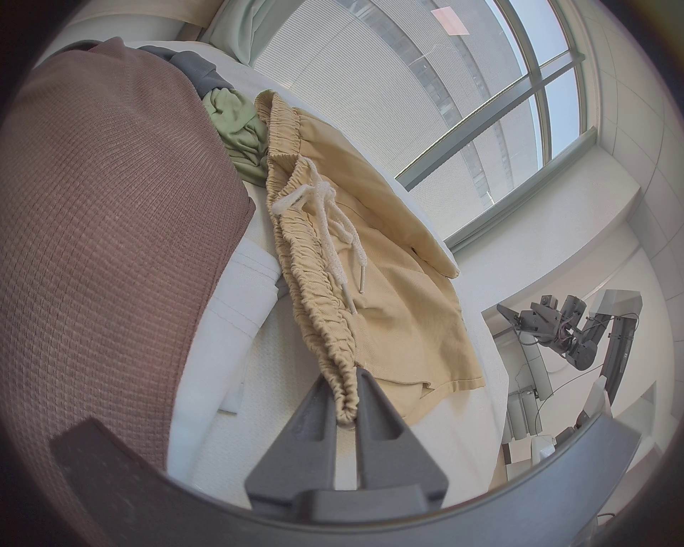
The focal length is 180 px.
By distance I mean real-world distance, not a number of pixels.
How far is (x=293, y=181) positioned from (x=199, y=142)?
0.226 feet

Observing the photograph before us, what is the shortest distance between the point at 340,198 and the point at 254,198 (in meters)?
0.086

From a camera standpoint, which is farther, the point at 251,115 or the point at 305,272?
the point at 251,115

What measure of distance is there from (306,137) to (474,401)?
0.443 metres

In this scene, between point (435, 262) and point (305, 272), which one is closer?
point (305, 272)

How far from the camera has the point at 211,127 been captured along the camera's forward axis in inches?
3.78

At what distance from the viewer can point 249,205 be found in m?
0.114

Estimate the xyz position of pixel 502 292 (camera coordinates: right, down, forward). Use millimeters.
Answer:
(1642, 191, 1516)

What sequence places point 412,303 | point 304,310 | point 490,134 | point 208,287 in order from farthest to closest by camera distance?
point 490,134 → point 412,303 → point 304,310 → point 208,287

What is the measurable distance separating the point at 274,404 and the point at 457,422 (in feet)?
0.775

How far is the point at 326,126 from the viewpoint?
159mm

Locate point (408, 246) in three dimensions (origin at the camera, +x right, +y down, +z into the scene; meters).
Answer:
(0.100, -0.041, 0.268)

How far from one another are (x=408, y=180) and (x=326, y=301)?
4.978ft

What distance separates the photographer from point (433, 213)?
64.93 inches

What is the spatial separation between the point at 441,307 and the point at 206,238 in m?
0.254

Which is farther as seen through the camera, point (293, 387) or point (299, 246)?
point (299, 246)

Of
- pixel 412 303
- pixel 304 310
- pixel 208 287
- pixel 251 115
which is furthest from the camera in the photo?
pixel 412 303

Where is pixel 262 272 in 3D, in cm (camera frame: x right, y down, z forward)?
(-4.2, -0.1, 9.5)

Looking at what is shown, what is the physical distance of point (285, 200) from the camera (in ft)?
0.377

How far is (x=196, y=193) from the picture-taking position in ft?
0.225

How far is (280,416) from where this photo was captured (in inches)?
2.77

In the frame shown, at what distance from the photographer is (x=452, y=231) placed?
1915 millimetres

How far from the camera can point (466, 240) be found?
5.798ft
